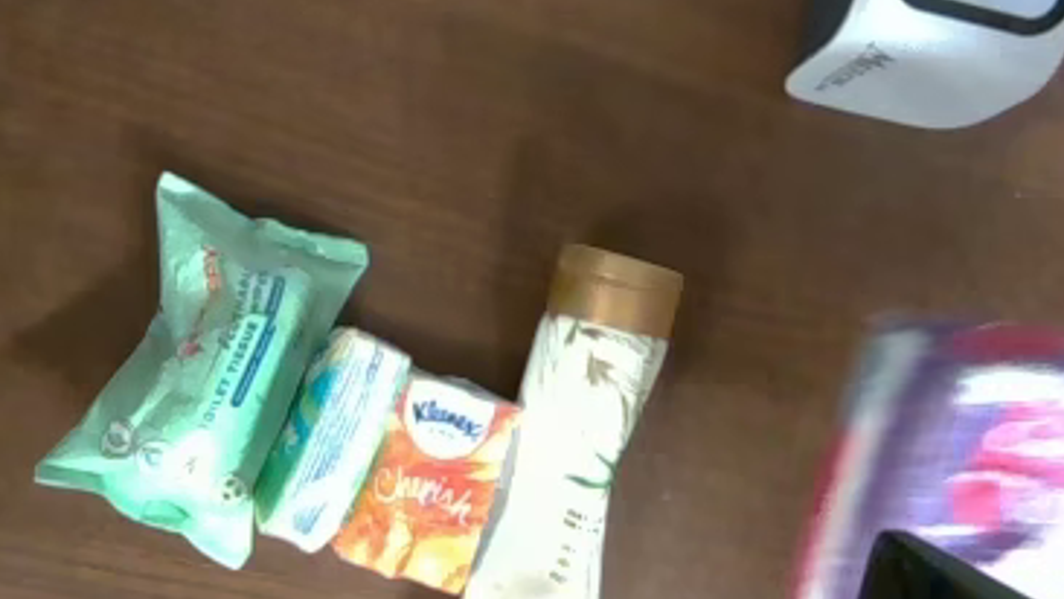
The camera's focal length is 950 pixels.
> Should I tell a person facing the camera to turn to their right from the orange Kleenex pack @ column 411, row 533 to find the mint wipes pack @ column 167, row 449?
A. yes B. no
A. yes
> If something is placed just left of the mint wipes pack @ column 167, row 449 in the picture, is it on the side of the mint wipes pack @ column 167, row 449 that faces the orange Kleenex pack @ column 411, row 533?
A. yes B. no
B. no
